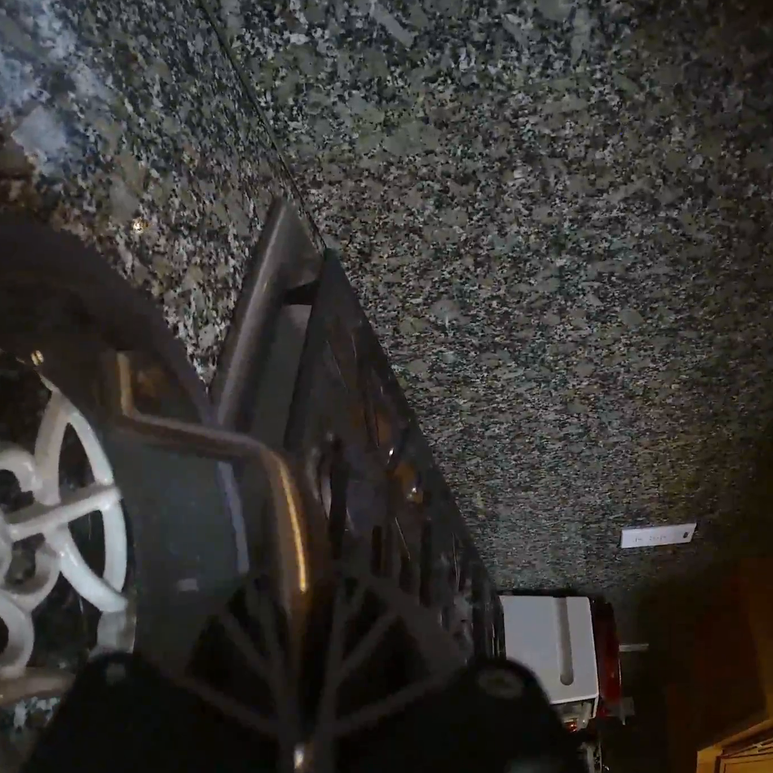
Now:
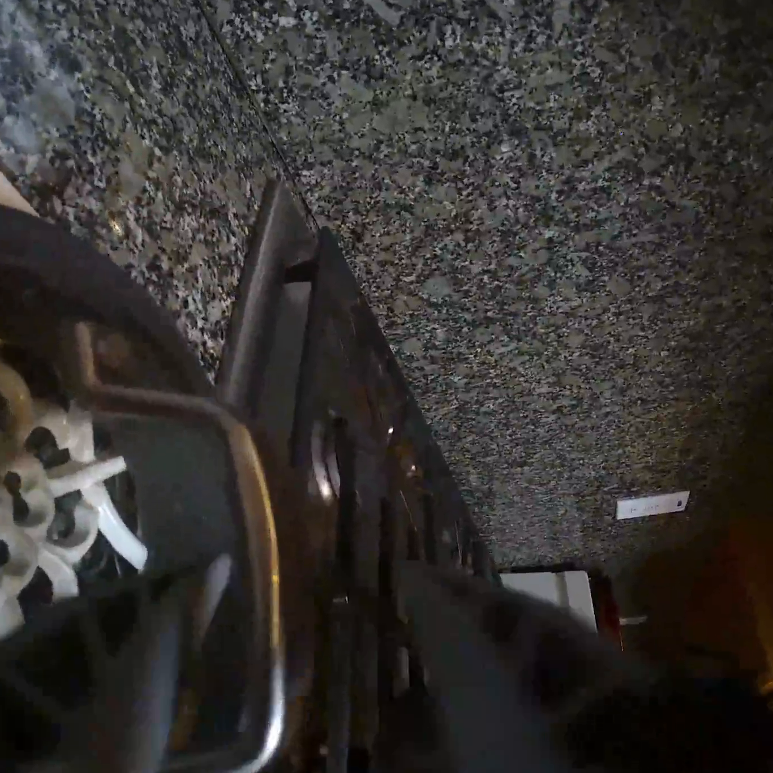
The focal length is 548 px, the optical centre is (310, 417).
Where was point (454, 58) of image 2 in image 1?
[468, 81]
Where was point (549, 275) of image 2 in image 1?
[559, 304]
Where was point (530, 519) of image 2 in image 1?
[533, 543]
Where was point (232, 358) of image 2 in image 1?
[224, 383]
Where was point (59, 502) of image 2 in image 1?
[19, 547]
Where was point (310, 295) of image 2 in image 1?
[310, 317]
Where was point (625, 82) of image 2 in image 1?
[644, 111]
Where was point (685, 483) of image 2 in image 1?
[692, 515]
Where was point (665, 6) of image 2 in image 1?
[689, 35]
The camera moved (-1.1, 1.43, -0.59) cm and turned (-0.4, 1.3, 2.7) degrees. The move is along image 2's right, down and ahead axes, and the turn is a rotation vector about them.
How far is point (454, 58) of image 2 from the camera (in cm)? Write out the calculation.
In image 1: (468, 81)
Lens distortion: too large to triangulate
Depth ≈ 33.9 cm
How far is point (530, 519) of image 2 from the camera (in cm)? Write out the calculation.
In image 1: (533, 543)
Lens distortion: small
With the camera's turn undone = (533, 543) rotated by (0.4, -1.3, -2.7) degrees = (524, 528)
Disparity in y = 528 - 519 = 9 px, too small to triangulate
Depth ≈ 92.9 cm
